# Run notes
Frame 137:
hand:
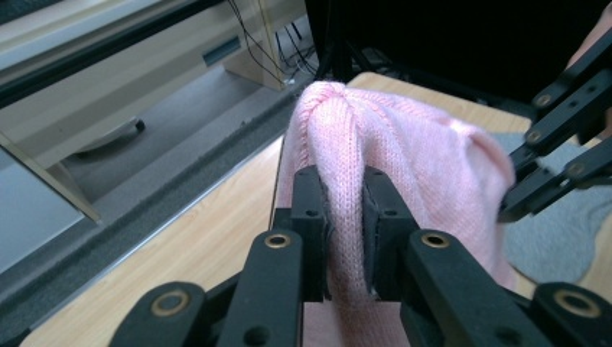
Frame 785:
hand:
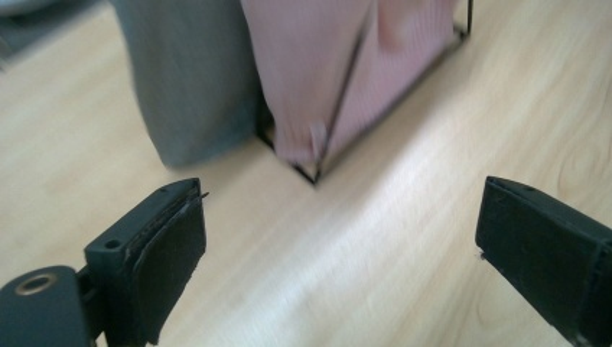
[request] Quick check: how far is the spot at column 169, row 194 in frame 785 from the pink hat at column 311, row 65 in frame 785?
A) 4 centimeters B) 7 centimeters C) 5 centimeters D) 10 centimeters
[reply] D)
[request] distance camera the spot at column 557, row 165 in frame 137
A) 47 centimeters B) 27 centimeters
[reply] A)
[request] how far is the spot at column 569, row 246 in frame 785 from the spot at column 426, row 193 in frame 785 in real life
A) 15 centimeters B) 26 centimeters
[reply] A)
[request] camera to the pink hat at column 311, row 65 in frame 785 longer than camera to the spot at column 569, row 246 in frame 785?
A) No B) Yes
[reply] B)
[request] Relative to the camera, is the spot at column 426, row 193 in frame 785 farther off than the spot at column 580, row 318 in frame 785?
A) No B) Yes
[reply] B)
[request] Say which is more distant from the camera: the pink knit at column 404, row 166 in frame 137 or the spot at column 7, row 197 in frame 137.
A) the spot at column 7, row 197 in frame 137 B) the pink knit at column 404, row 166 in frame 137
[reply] A)
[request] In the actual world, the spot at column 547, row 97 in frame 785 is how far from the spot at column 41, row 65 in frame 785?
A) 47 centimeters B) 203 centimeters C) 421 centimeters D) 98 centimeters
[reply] A)
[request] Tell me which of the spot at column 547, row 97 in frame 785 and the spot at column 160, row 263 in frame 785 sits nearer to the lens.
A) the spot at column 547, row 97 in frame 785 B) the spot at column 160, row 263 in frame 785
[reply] B)
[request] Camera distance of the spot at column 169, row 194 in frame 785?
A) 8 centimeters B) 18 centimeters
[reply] A)
